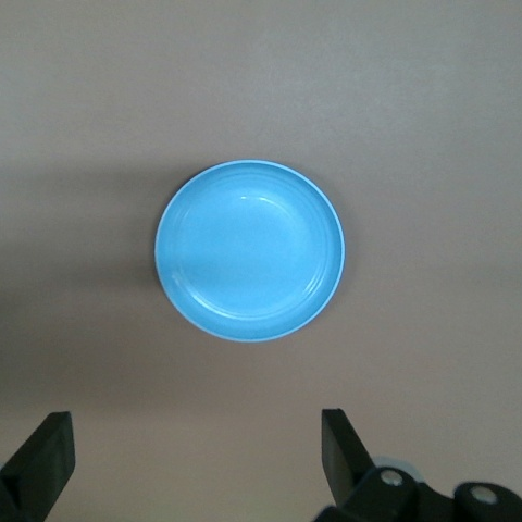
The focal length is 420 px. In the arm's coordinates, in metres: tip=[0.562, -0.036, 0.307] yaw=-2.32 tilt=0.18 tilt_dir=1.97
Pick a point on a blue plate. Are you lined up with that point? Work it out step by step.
Blue plate: at (249, 249)
Spot straight below the gripper: (234, 240)
Gap right in the image ≈ 0.016 m
Gap up in the image ≈ -0.010 m
Image right, in the arm's axes = (cos(yaw), sin(yaw)) = (cos(-2.32), sin(-2.32)) = (-0.681, -0.732)
Image up, in the arm's axes = (-sin(yaw), cos(yaw)) = (0.732, -0.681)
Move = gap right × image right + gap up × image up = 0.016 × (-0.681, -0.732) + (-0.010) × (0.732, -0.681) = (-0.018, -0.005) m
New position = tip + move = (0.562, -0.036) + (-0.018, -0.005) = (0.544, -0.041) m
Length of the move = √((-0.018)² + (-0.005)²) = 0.019 m
Lined up (within 0.02 m)? 0.019 < 0.02, so yes
